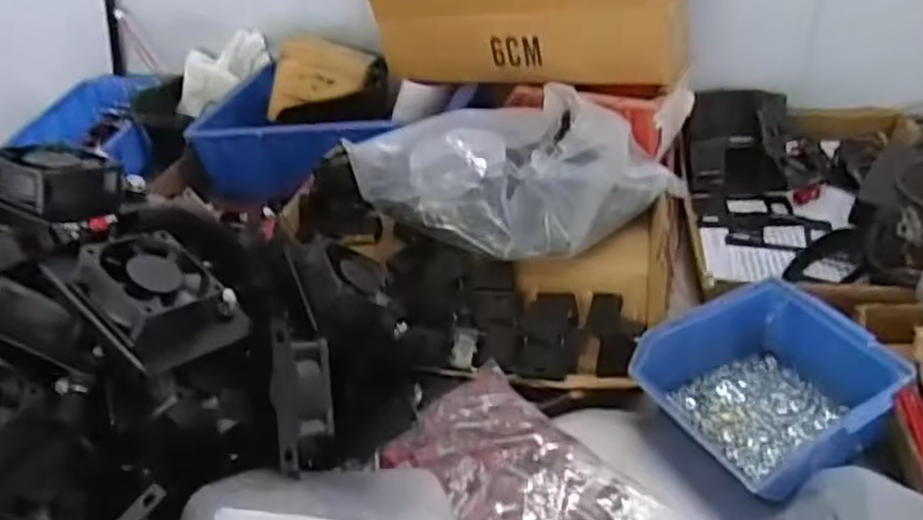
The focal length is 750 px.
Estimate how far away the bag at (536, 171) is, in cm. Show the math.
Opposite edges: (363, 199), (629, 127)
True span ≈ 21.2 cm
Span in pixels = √((629 - 363)² + (199 - 127)²) = 276 px
Depth = focal length · true span / span in pixels = 750 · 21.2 / 276 = 57.6 cm
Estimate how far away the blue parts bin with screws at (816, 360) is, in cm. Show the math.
Opposite edges: (697, 306), (860, 455)
True span ≈ 14.7 cm
Span in pixels = √((860 - 697)² + (455 - 306)²) = 221 px
Depth = focal length · true span / span in pixels = 750 · 14.7 / 221 = 49.9 cm
